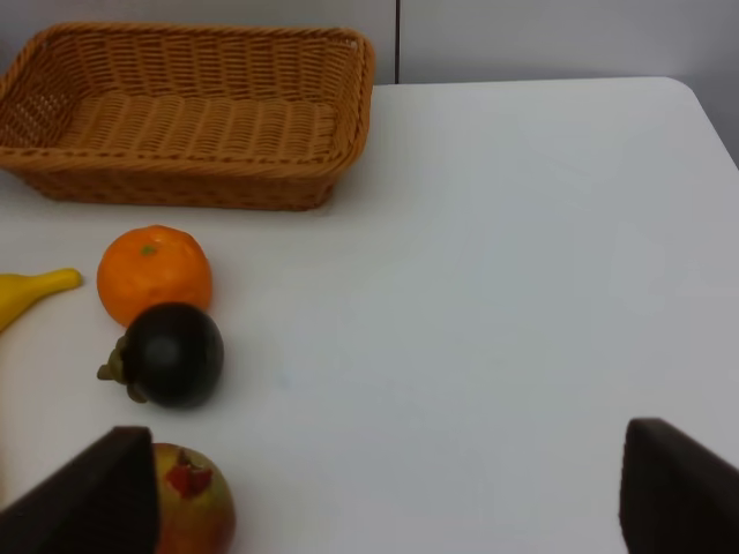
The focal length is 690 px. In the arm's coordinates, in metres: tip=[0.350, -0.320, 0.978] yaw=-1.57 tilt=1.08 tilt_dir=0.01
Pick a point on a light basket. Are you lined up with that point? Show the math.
Light basket: pixel (186, 191)
Going straight down, the gripper lands: below the image
Gap right in the image ~ -0.142 m
Gap up in the image ~ 0.335 m
Image right, in the arm's axes = (cos(yaw), sin(yaw)) = (cos(-1.57), sin(-1.57)) = (0.001, -1.000)
Image up, in the arm's axes = (-sin(yaw), cos(yaw)) = (1.000, 0.001)
Move = gap right * image right + gap up * image up = -0.142 * (0.001, -1.000) + 0.335 * (1.000, 0.001) = (0.335, 0.142) m
Goal = tip + move = (0.350, -0.320) + (0.335, 0.142) = (0.685, -0.178) m
Distance to move = sqrt(0.335**2 + 0.142**2) = 0.364 m
Lined up (within 0.02 m)? 0.364 >= 0.02, so no
